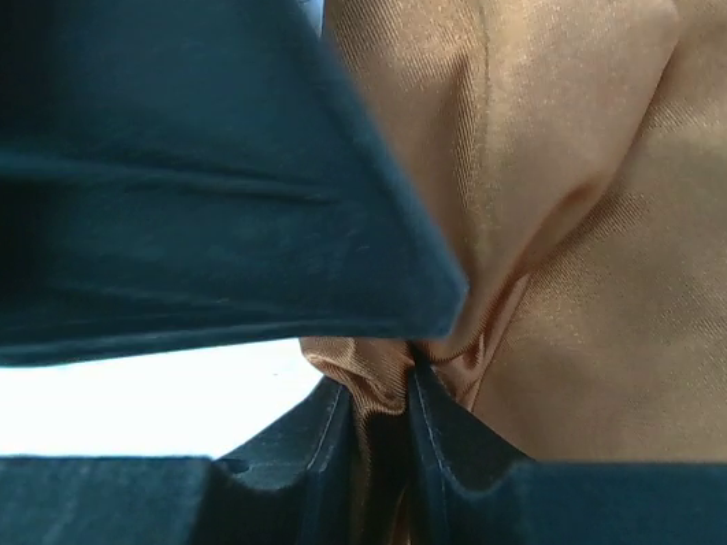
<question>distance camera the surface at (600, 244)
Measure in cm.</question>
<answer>12.2</answer>
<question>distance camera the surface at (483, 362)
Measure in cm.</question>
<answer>12.9</answer>
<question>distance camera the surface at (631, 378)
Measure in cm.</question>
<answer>11.9</answer>
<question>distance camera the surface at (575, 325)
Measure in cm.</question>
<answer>12.3</answer>
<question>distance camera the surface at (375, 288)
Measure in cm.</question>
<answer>8.8</answer>
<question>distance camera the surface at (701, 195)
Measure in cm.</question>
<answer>11.7</answer>
